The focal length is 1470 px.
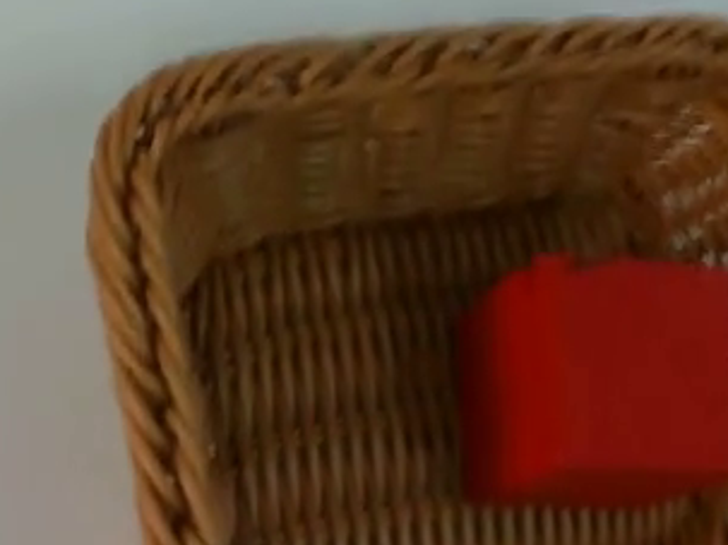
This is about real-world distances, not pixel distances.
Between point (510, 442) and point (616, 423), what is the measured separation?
26mm

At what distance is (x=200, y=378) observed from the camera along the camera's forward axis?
14.18 inches

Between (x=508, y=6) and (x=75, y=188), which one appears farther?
(x=508, y=6)

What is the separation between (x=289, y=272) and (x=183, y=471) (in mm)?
88

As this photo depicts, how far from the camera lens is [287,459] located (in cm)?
35.6

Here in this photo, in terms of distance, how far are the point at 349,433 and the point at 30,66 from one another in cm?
12.6

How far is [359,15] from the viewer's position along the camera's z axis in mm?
412

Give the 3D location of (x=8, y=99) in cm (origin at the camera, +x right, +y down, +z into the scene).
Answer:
(-9.1, -4.4, 37.3)

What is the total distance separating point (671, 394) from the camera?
0.334 metres

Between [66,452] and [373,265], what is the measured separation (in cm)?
9.1

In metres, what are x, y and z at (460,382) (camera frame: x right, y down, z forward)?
(0.024, 0.028, 0.371)

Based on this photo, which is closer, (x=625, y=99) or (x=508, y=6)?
(x=625, y=99)

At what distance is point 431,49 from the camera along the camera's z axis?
34.0 cm

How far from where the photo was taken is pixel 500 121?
1.196 feet

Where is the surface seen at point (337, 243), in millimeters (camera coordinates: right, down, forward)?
(-7, -7, 377)

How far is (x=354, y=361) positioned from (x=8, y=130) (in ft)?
0.347

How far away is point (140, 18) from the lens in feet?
1.281

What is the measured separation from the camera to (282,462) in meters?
0.357

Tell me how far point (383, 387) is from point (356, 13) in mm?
110

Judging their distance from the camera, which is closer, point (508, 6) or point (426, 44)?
point (426, 44)

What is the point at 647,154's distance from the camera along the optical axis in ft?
1.285
